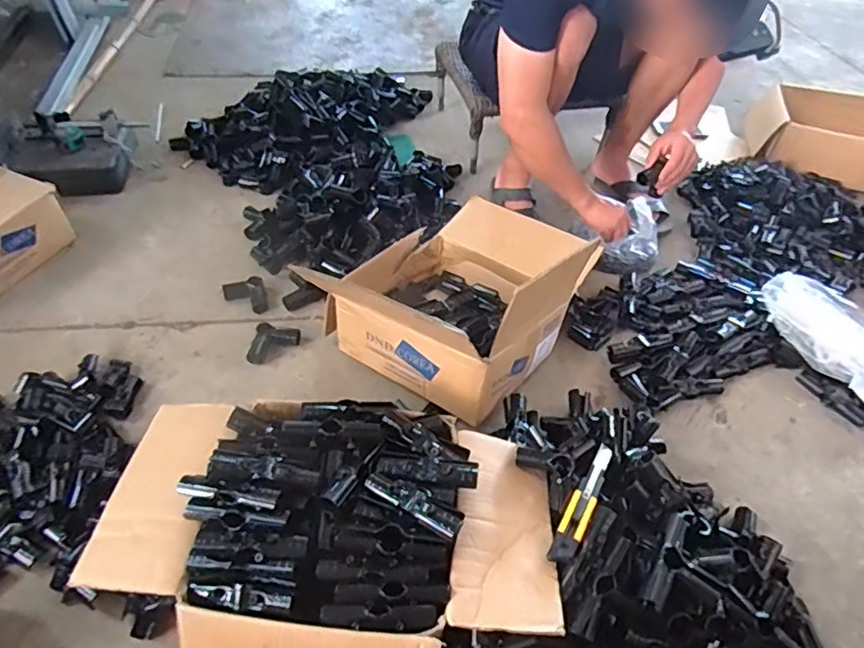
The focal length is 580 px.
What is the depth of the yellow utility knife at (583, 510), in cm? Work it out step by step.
Edges: (605, 445), (558, 563)
True size across the line of sight ≈ 17.2 cm
Size in the image = sqrt((605 - 558)^2 + (563 - 445)^2) = 127 px
Distance = focal length * true size / size in the image = 580 * 17.2 / 127 = 78.6 cm
